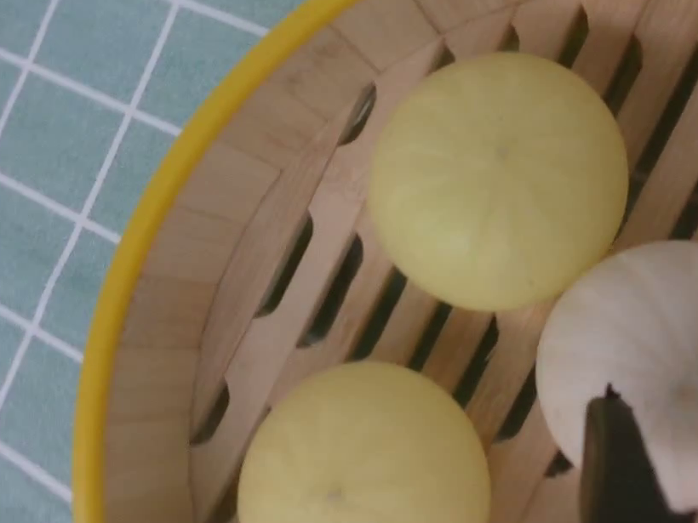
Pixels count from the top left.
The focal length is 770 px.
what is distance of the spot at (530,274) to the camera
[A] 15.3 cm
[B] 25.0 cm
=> A
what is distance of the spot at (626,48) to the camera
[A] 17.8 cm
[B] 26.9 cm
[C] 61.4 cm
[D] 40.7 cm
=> A
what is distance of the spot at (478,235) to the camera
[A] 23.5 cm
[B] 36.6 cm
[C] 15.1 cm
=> C
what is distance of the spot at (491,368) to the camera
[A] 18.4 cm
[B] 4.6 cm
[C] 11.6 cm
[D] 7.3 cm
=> A
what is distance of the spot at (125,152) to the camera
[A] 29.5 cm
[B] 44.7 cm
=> A
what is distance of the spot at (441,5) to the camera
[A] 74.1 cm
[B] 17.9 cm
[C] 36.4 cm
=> B
